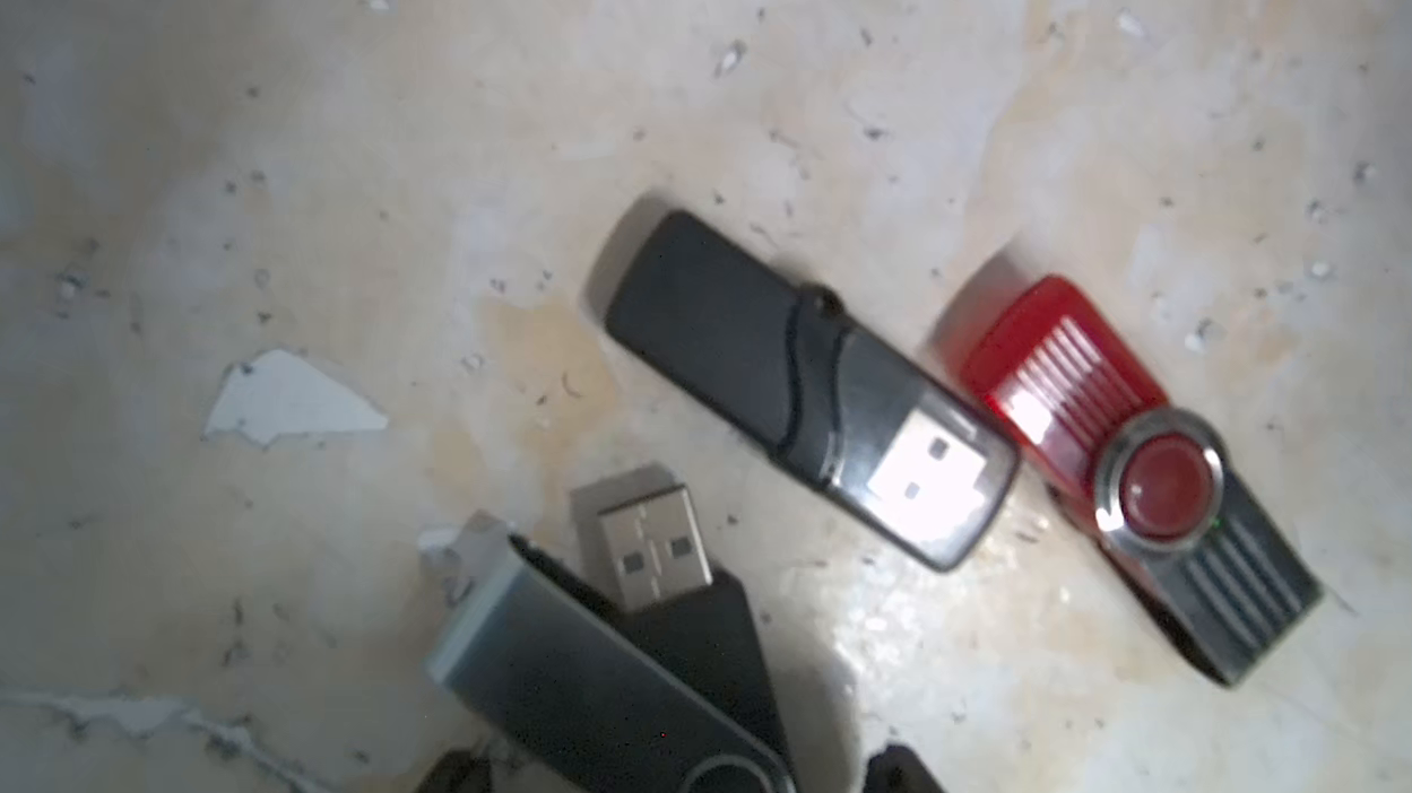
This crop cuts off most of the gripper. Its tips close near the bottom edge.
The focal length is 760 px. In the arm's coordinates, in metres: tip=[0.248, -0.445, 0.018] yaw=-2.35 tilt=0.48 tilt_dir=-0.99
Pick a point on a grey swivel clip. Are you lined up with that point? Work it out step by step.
Grey swivel clip: at (613, 691)
Going straight down, the gripper lands at: (696, 780)
Gap right in the image ~ -0.011 m
Gap up in the image ~ 0.014 m
Image right, in the arm's axes = (cos(yaw), sin(yaw)) = (cos(-2.35), sin(-2.35)) = (-0.703, -0.711)
Image up, in the arm's axes = (-sin(yaw), cos(yaw)) = (0.711, -0.703)
Move = gap right * image right + gap up * image up = -0.011 * (-0.703, -0.711) + 0.014 * (0.711, -0.703) = (0.018, -0.002) m
Target = tip + move = (0.248, -0.445) + (0.018, -0.002) = (0.266, -0.447) m
Distance to move = sqrt(0.018**2 + (-0.002)**2) = 0.018 m
Lined up (within 0.02 m)? 0.018 < 0.02, so yes
